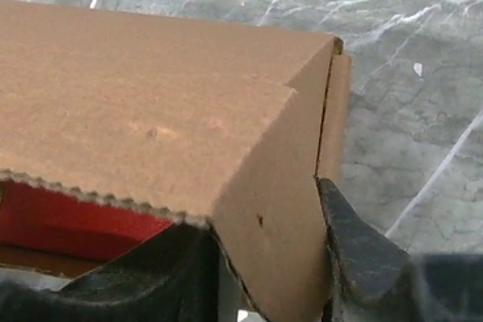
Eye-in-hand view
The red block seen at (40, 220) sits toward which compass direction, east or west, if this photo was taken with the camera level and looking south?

east

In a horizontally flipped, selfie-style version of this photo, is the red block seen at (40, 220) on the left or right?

right

